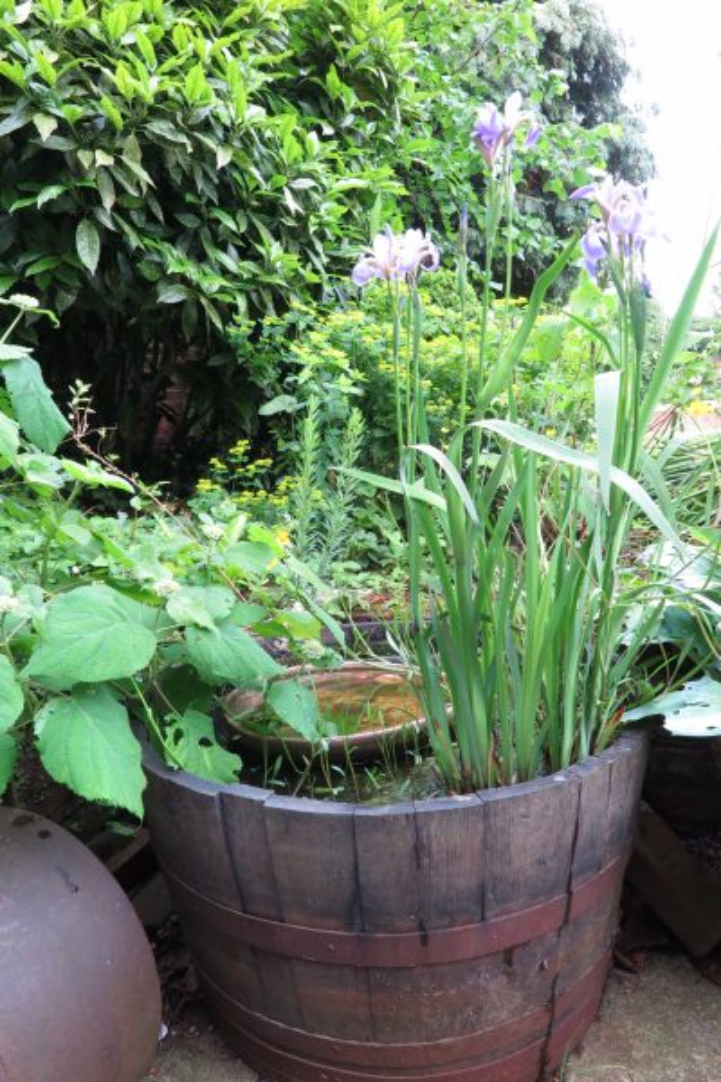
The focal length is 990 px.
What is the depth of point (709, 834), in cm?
184.5
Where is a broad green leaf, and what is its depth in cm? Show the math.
Position in the image: (586, 466)
Edges: (474, 421), (684, 547)
Apparent size = sqrt((684 - 474)^2 + (547 - 421)^2) = 245 px
Actual size ≈ 28.0 cm
Distance = focal length * actual size / apparent size = 990 * 28.0 / 245 = 113.1 cm
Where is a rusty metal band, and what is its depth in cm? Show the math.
Position in the image: (395, 940)
Edges: (186, 922), (619, 882)
Apparent size = sqrt((619 - 186)^2 + (922 - 882)^2) = 435 px
Actual size ≈ 57.0 cm
Distance = focal length * actual size / apparent size = 990 * 57.0 / 435 = 129.7 cm
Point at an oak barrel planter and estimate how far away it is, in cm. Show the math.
Position in the image: (402, 922)
Edges: (186, 926), (615, 915)
Apparent size = sqrt((615 - 186)^2 + (926 - 915)^2) = 429 px
Actual size ≈ 57.4 cm
Distance = focal length * actual size / apparent size = 990 * 57.4 / 429 = 132.5 cm
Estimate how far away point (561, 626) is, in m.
1.366
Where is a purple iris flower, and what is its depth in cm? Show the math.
Position in the image: (617, 220)
Edges: (593, 276), (624, 181)
Apparent size = sqrt((624 - 593)^2 + (276 - 181)^2) = 100 px
Actual size ≈ 12.0 cm
Distance = focal length * actual size / apparent size = 990 * 12.0 / 100 = 118.8 cm
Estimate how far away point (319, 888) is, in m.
1.276
